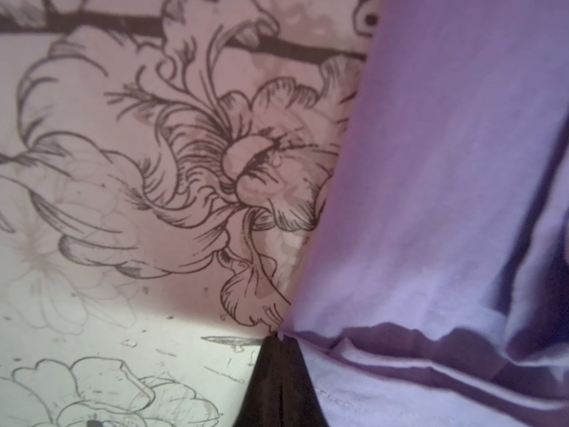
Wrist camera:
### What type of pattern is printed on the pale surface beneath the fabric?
Floral

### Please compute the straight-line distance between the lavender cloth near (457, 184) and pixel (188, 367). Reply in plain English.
Roughly 4.5 in in a straight line.

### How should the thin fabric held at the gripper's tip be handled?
It should be grasped gently and moved slowly to avoid stretching or snagging it.

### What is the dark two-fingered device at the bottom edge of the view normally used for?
It is normally used for grasping and holding objects.

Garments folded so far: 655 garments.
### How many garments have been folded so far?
A total of 655 garments have been folded so far.

